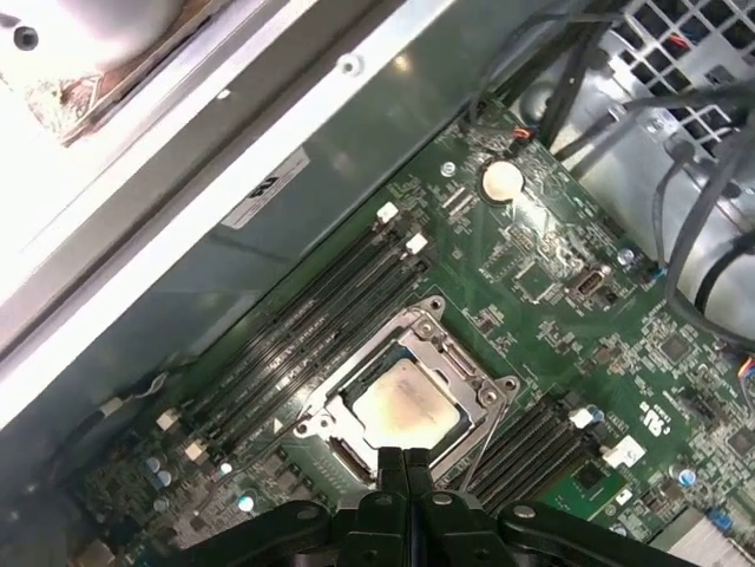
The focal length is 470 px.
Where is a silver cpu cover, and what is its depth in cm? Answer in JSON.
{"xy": [409, 390], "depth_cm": 23.1}
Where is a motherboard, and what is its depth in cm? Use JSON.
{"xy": [478, 306], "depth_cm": 24.0}
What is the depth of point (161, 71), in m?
0.267
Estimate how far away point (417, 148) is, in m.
0.233
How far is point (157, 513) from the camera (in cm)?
24.3
